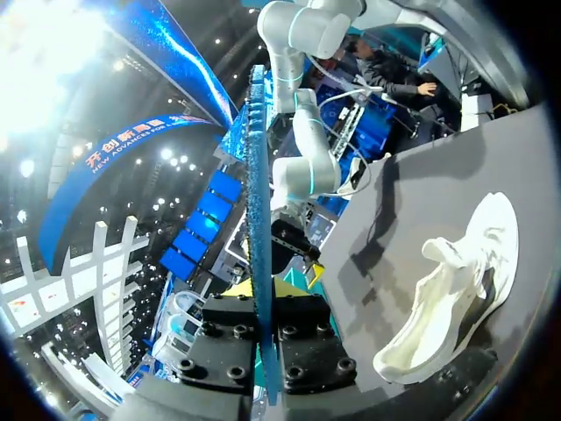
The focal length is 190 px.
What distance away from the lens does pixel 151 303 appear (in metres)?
6.035

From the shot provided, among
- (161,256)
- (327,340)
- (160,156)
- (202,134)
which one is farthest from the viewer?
(161,256)

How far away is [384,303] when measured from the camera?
315 mm

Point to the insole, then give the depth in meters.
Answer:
(259, 202), 0.068 meters

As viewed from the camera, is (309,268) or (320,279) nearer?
(309,268)

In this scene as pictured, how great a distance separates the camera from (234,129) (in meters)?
2.342

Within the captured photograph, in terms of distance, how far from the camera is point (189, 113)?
4.592m

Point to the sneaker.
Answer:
[457, 288]

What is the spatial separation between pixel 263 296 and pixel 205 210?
6.915m

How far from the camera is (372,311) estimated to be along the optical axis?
0.330 metres

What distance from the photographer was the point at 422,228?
0.317 m

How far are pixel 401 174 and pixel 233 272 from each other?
6.740 metres

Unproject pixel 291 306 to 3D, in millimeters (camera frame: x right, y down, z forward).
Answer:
(8, 43, 75)

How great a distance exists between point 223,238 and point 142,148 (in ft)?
13.629

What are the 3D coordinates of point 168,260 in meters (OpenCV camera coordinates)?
(-4.203, 1.985, 6.342)

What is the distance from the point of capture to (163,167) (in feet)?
15.570

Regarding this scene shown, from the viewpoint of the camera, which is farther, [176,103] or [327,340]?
[176,103]

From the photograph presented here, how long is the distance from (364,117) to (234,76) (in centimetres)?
436.3

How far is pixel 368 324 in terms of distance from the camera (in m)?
0.315
